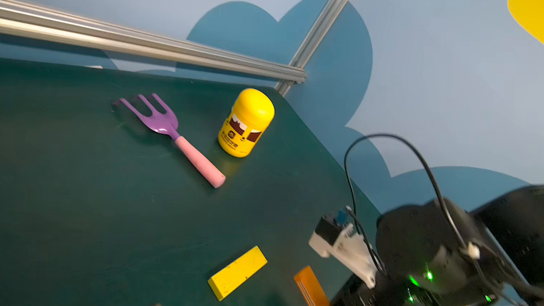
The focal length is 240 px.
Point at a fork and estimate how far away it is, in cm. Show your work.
Position in the image: (162, 123)
Edge pixels: (145, 104), (224, 180)
Size in pixels = sqrt((224 - 145)^2 + (180 - 104)^2) = 110 px
Actual size: about 17.9 cm
Depth = focal length * actual size / size in pixels = 240 * 17.9 / 110 = 39.1 cm
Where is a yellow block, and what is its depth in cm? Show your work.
Position in the image: (245, 266)
Edge pixels: (213, 290), (263, 255)
Size in pixels = sqrt((263 - 213)^2 + (290 - 255)^2) = 61 px
Actual size: about 8.2 cm
Depth = focal length * actual size / size in pixels = 240 * 8.2 / 61 = 32.3 cm
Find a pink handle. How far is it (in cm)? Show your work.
Position in the image: (205, 166)
Edge pixels: (176, 139), (222, 184)
Size in pixels = sqrt((222 - 176)^2 + (184 - 139)^2) = 64 px
Actual size: about 10.0 cm
Depth = focal length * actual size / size in pixels = 240 * 10.0 / 64 = 37.5 cm
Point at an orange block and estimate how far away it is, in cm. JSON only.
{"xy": [309, 281], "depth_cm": 33.3}
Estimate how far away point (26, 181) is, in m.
0.25
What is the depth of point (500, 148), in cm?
54.8
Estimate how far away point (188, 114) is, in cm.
46.0
